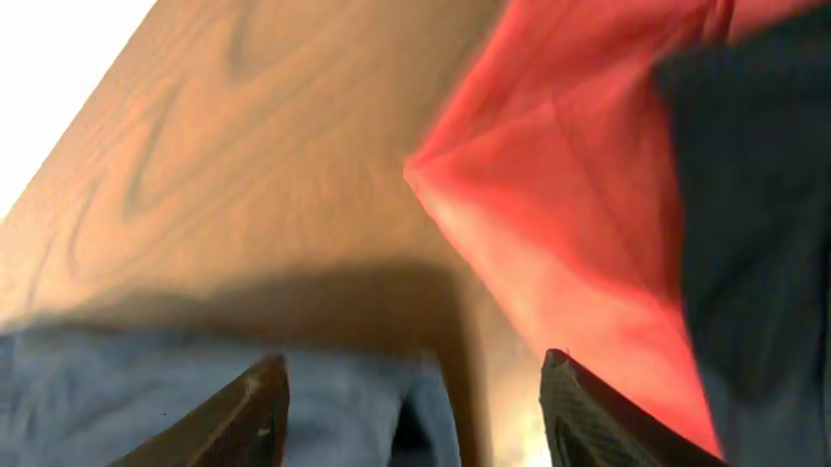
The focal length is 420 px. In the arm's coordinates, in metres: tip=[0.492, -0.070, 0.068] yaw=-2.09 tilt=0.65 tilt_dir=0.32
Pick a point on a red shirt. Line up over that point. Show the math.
Red shirt: pixel (558, 195)
Spot straight below the gripper: (509, 321)
Offset right in the picture ≈ 0.021 m
Offset up in the picture ≈ 0.046 m
Picture right, in the arm's axes = (cos(yaw), sin(yaw)) = (cos(-2.09), sin(-2.09)) = (-0.496, -0.868)
Picture up, in the arm's axes = (-sin(yaw), cos(yaw)) = (0.868, -0.496)
Move = offset right · picture right + offset up · picture up = 0.021 · (-0.496, -0.868) + 0.046 · (0.868, -0.496) = (0.030, -0.041) m
Goal = tip + move = (0.492, -0.070) + (0.030, -0.041) = (0.522, -0.111) m
Distance to move = √(0.030² + (-0.041)²) = 0.051 m
Already lined up (within 0.02 m)? 0.051 ≥ 0.02, so no
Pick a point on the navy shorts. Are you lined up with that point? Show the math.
Navy shorts: pixel (156, 389)
Spot straight below the gripper: (509, 321)
Offset right in the picture ≈ -0.248 m
Offset up in the picture ≈ -0.077 m
Picture right, in the arm's axes = (cos(yaw), sin(yaw)) = (cos(-2.09), sin(-2.09)) = (-0.496, -0.868)
Picture up, in the arm's axes = (-sin(yaw), cos(yaw)) = (0.868, -0.496)
Move = offset right · picture right + offset up · picture up = -0.248 · (-0.496, -0.868) + (-0.077) · (0.868, -0.496) = (0.056, 0.253) m
Goal = tip + move = (0.492, -0.070) + (0.056, 0.253) = (0.548, 0.183) m
Distance to move = √(0.056² + 0.253²) = 0.259 m
Lined up (within 0.02 m)? 0.259 ≥ 0.02, so no
